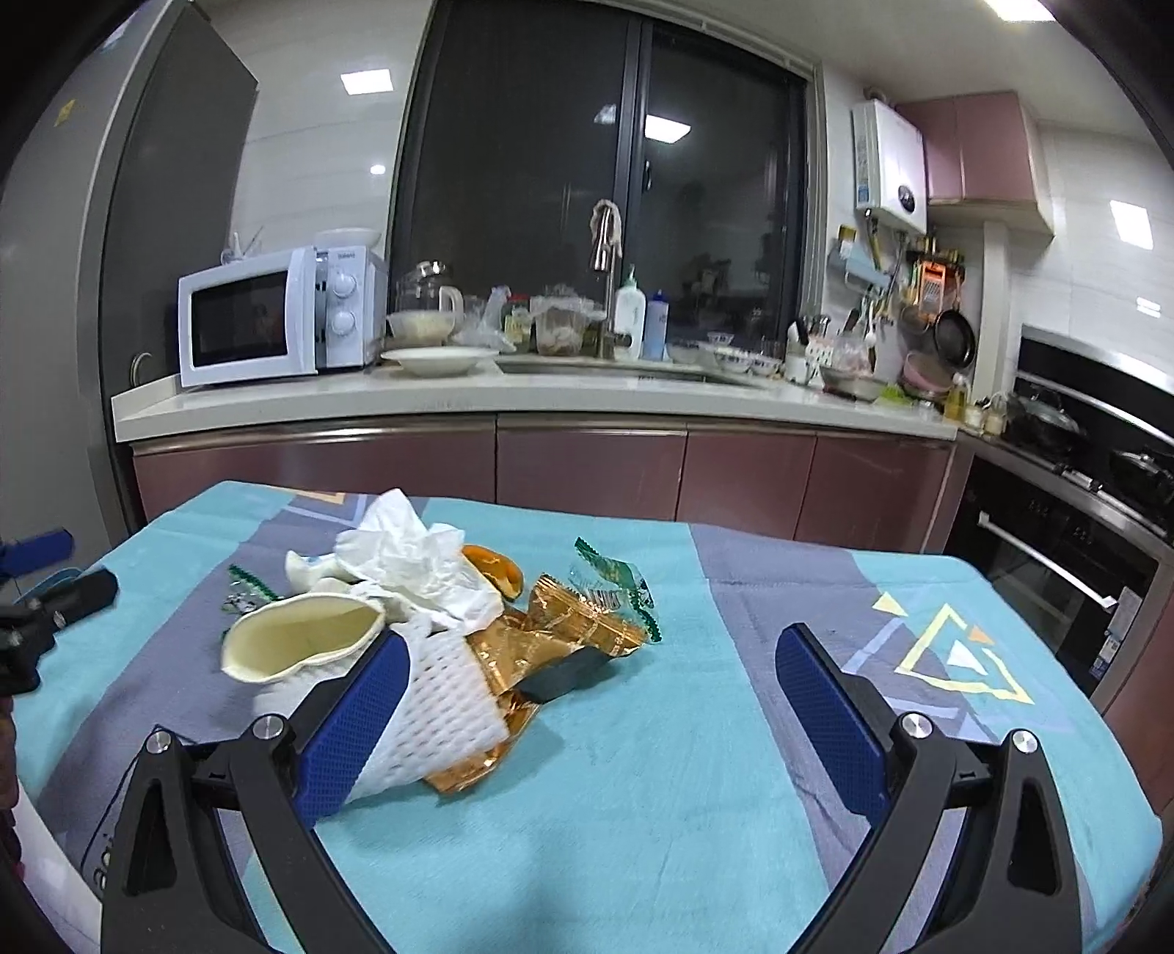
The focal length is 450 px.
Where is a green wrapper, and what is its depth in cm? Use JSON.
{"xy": [613, 584], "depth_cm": 28.9}
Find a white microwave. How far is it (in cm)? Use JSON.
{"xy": [291, 312], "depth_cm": 64.1}
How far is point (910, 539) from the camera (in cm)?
127.4
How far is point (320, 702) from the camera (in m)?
0.071
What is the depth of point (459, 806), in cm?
16.6
